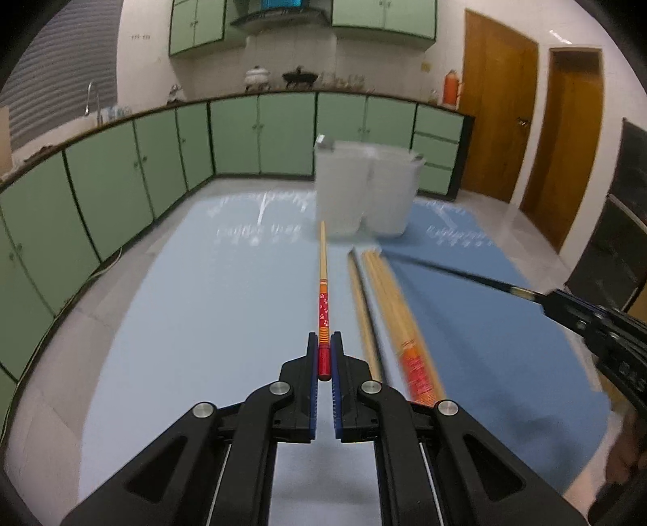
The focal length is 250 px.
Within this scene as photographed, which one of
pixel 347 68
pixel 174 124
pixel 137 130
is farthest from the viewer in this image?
pixel 347 68

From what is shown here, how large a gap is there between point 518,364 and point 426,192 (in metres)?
1.915

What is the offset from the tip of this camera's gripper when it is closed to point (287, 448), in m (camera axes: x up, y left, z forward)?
(-0.090, 0.026, 0.015)

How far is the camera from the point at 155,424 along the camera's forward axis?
0.141 metres

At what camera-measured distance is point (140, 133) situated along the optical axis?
3.289 feet

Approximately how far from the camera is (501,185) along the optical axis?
208.7cm

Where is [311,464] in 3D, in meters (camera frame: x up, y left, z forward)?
(-0.133, 0.008, 0.138)

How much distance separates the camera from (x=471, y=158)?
2.005 meters

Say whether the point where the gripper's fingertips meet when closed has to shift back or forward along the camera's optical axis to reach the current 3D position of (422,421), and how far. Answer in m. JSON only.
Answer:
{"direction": "back", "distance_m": 0.068}

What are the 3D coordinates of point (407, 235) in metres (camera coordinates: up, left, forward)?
(0.063, -0.134, 0.375)

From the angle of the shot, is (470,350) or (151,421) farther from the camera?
(470,350)

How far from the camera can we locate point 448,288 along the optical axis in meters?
0.285

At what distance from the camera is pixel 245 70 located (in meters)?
1.750

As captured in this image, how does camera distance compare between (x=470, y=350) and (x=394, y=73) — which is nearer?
(x=470, y=350)

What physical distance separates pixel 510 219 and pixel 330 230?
231.6 cm

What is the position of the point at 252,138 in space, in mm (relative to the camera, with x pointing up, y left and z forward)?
(1129, 588, 1770)

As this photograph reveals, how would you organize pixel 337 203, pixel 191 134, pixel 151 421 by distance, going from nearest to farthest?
pixel 151 421
pixel 337 203
pixel 191 134

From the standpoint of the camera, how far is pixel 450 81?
50.73 inches

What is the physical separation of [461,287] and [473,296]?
20 millimetres

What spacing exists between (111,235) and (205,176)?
3.561 feet

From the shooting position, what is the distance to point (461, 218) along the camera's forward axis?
0.444 m

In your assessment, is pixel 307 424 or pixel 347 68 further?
pixel 347 68

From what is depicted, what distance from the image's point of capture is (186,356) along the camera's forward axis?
7.75 inches

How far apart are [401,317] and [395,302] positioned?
0.022 m

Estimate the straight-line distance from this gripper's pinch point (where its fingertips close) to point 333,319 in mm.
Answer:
115

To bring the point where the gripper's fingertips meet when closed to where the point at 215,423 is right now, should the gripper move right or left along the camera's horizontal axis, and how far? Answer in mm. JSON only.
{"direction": "left", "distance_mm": 31}

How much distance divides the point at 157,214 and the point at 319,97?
141.5 centimetres
